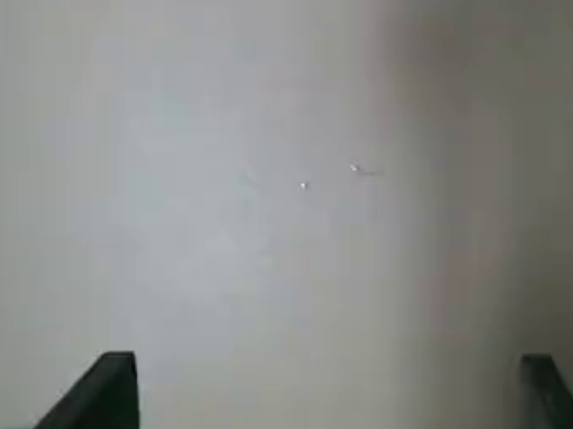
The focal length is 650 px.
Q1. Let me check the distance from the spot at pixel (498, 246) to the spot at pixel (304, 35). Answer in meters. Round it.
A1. 0.28

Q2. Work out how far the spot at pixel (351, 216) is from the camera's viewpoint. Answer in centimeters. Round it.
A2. 63

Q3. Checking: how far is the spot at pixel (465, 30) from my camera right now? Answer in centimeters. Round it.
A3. 58

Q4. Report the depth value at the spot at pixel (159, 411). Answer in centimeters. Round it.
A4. 70

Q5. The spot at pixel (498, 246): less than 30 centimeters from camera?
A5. No.

